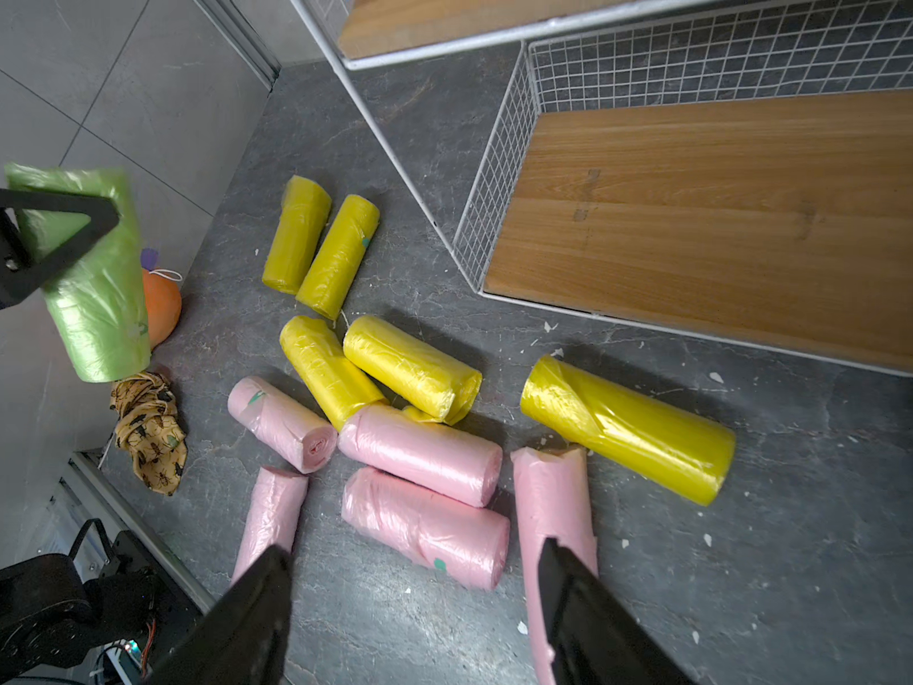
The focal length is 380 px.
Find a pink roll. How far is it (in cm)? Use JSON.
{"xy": [451, 536], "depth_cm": 28.7}
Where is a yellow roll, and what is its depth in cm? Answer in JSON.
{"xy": [672, 446], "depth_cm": 24.3}
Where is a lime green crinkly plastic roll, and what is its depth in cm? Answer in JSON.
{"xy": [94, 295], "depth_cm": 26.1}
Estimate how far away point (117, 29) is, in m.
0.557
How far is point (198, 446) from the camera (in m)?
0.502
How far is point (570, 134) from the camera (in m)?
0.378
